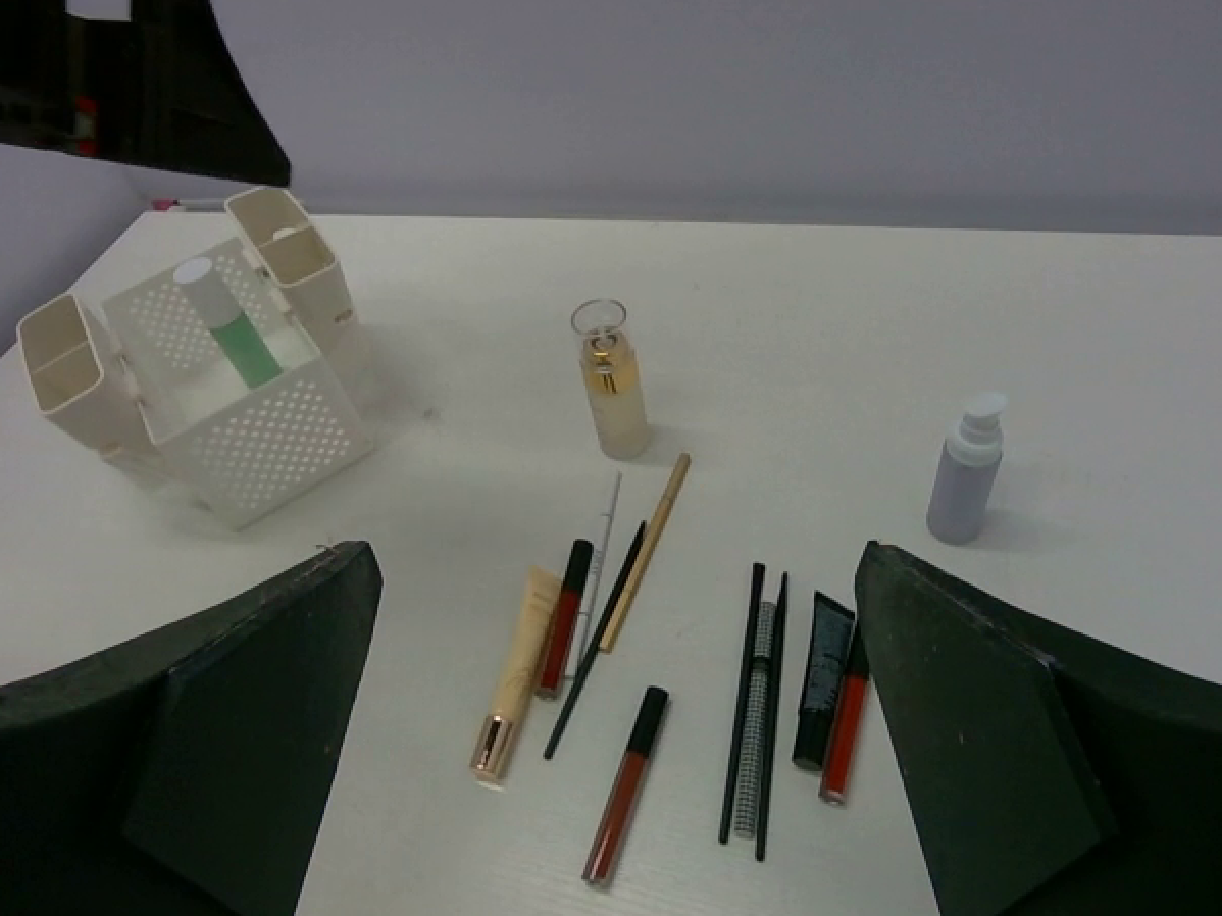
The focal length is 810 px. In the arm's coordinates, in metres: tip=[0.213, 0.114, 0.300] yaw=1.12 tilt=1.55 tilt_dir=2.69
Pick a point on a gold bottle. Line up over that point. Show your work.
Gold bottle: at (615, 382)
Spot straight below the gripper: (713, 896)
Offset right in the image: about -0.037 m
Offset up in the image: about 0.282 m
Image right, in the arm's axes = (cos(yaw), sin(yaw)) = (cos(1.12), sin(1.12)) = (0.436, 0.900)
Image up, in the arm's axes = (-sin(yaw), cos(yaw)) = (-0.900, 0.436)
Move = offset right * image right + offset up * image up = -0.037 * (0.436, 0.900) + 0.282 * (-0.900, 0.436) = (-0.270, 0.090) m
Target = tip + move = (0.213, 0.114) + (-0.270, 0.090) = (-0.057, 0.204) m
Distance to move = sqrt((-0.270)^2 + 0.090^2) = 0.285 m
Lined up before the move (within 0.02 m)? 0.285 >= 0.02, so no
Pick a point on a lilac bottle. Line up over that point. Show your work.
Lilac bottle: at (963, 472)
Spot straight below the gripper: (713, 896)
Offset right in the image: about 0.155 m
Offset up in the image: about 0.191 m
Image right, in the arm's axes = (cos(yaw), sin(yaw)) = (cos(1.12), sin(1.12)) = (0.436, 0.900)
Image up, in the arm's axes = (-sin(yaw), cos(yaw)) = (-0.900, 0.436)
Move = offset right * image right + offset up * image up = 0.155 * (0.436, 0.900) + 0.191 * (-0.900, 0.436) = (-0.104, 0.223) m
Target = tip + move = (0.213, 0.114) + (-0.104, 0.223) = (0.109, 0.337) m
Distance to move = sqrt((-0.104)^2 + 0.223^2) = 0.246 m
Lined up before the move (within 0.02 m)? 0.246 >= 0.02, so no
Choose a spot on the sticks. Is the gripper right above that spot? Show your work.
Sticks: at (623, 606)
Spot straight below the gripper: (713, 896)
Offset right in the image: about -0.043 m
Offset up in the image: about 0.157 m
Image right, in the arm's axes = (cos(yaw), sin(yaw)) = (cos(1.12), sin(1.12)) = (0.436, 0.900)
Image up, in the arm's axes = (-sin(yaw), cos(yaw)) = (-0.900, 0.436)
Move = offset right * image right + offset up * image up = -0.043 * (0.436, 0.900) + 0.157 * (-0.900, 0.436) = (-0.160, 0.030) m
Target = tip + move = (0.213, 0.114) + (-0.160, 0.030) = (0.053, 0.144) m
Distance to move = sqrt((-0.160)^2 + 0.030^2) = 0.163 m
Lined up (within 0.02 m)? 0.163 >= 0.02, so no
